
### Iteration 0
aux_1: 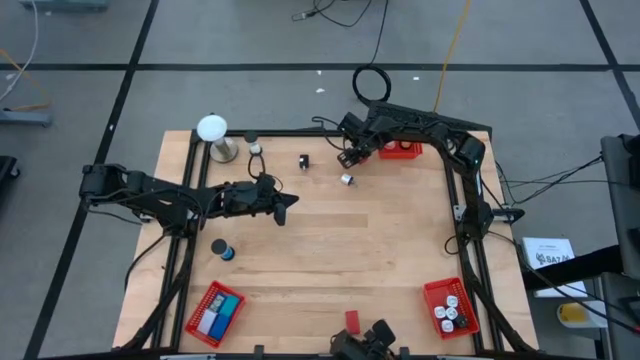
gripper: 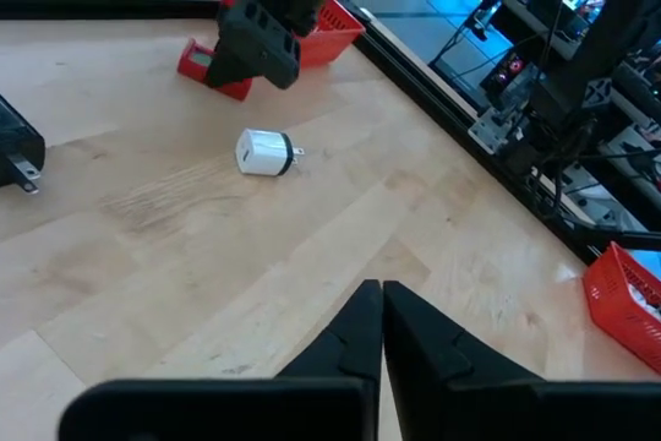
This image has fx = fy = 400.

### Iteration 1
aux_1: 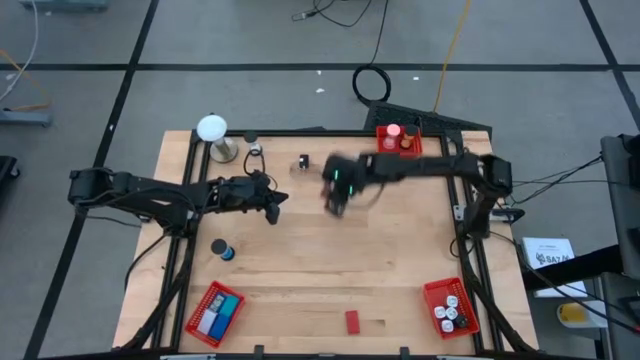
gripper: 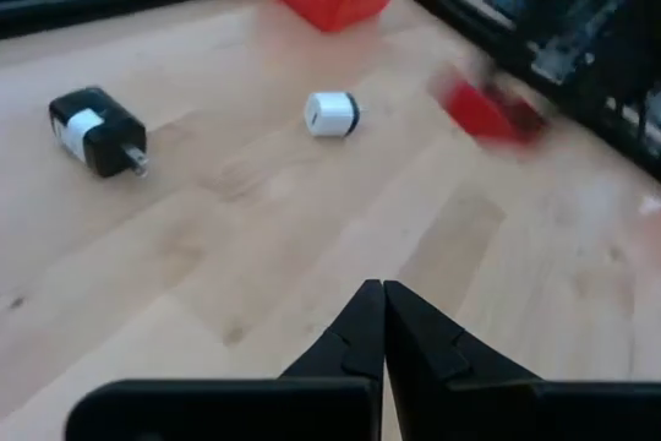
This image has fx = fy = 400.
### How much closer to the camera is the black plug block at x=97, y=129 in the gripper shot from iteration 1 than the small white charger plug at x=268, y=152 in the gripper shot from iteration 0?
8.7 cm.

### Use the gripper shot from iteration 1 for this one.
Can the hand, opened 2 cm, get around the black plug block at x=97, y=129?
No.

